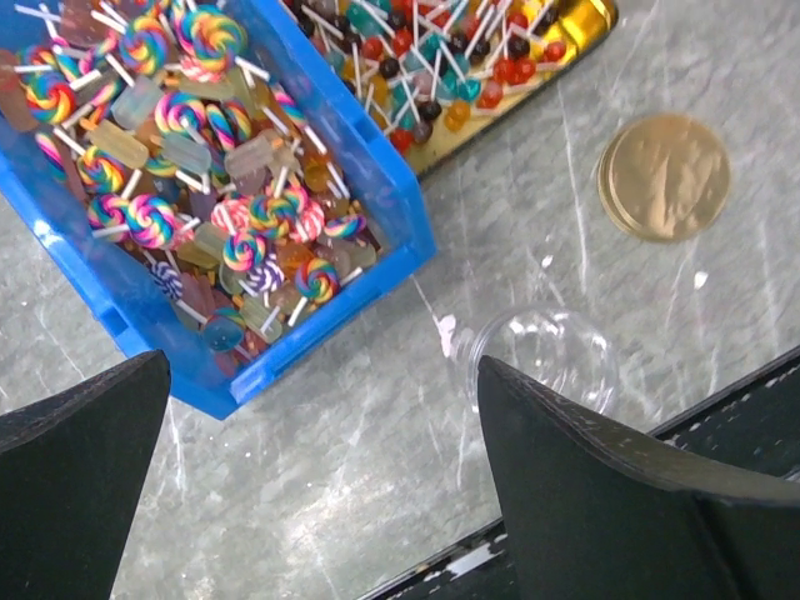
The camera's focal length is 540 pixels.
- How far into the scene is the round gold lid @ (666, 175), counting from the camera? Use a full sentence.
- The round gold lid @ (666, 175) is at a depth of 35.2 cm.
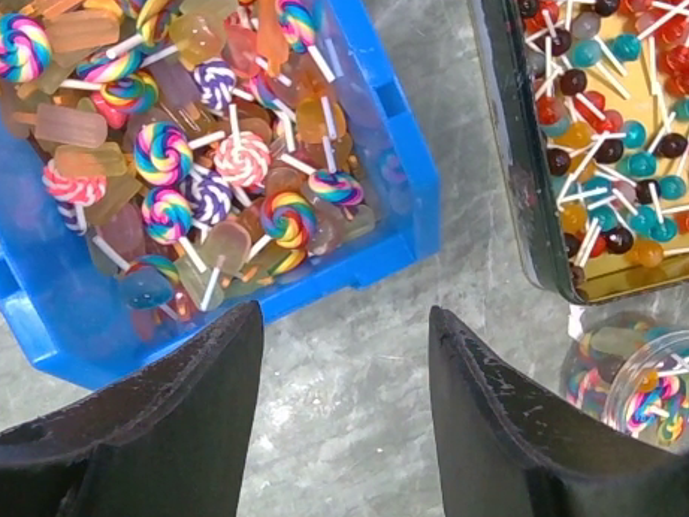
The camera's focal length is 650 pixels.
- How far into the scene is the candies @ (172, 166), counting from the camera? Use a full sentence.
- The candies @ (172, 166) is at a depth of 28.0 cm.
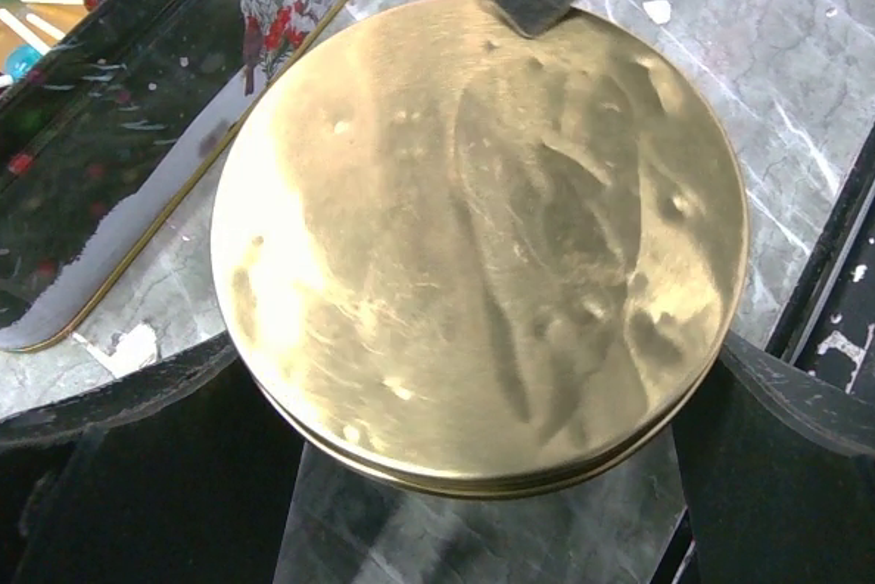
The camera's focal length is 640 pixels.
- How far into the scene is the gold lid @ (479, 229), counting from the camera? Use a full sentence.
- The gold lid @ (479, 229) is at a depth of 9.5 cm.
